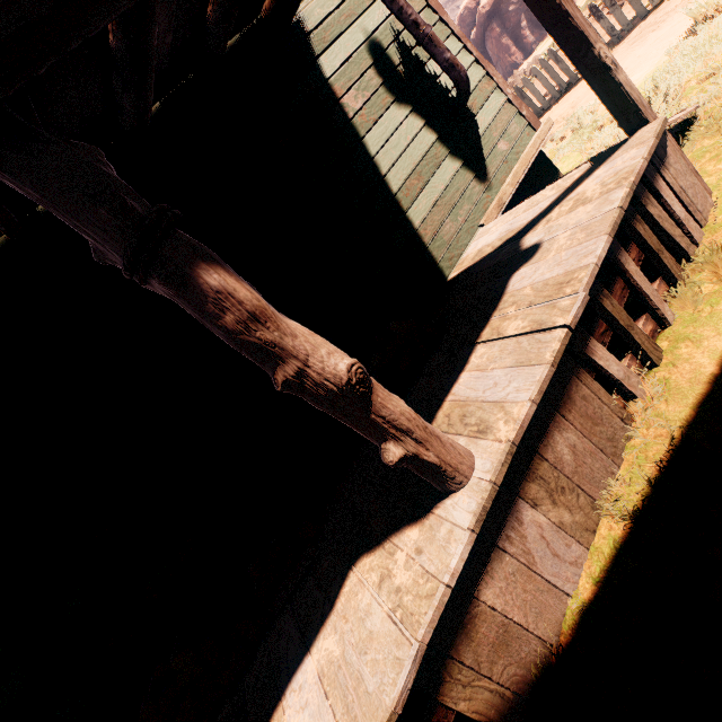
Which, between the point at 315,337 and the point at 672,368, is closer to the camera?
the point at 315,337

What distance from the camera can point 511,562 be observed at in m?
1.86

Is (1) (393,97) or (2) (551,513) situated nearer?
(2) (551,513)

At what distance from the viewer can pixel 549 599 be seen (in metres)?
1.93

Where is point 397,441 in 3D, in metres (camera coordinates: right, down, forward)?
(0.18, 0.40, 1.77)

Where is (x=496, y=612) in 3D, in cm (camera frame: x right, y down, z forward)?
(68, 125, 180)

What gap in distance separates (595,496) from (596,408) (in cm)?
52

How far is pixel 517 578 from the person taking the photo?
186 cm

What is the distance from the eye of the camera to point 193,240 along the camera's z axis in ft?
4.88

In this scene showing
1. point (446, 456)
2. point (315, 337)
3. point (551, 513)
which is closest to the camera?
point (315, 337)

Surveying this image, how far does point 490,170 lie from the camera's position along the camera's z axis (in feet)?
15.1

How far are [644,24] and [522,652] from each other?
436 inches

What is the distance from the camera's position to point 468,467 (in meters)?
1.88

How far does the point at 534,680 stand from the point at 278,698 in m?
1.38

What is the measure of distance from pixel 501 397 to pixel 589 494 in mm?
774

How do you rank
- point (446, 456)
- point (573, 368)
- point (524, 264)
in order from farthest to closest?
point (524, 264) → point (573, 368) → point (446, 456)

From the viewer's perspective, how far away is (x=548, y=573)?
195 cm

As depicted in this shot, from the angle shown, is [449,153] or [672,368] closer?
[672,368]

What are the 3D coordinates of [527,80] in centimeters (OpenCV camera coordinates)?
(431, -726, 934)

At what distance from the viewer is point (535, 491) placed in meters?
1.96

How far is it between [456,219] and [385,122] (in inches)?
53.0

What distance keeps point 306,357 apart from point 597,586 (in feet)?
6.50

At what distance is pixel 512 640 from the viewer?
1.82m
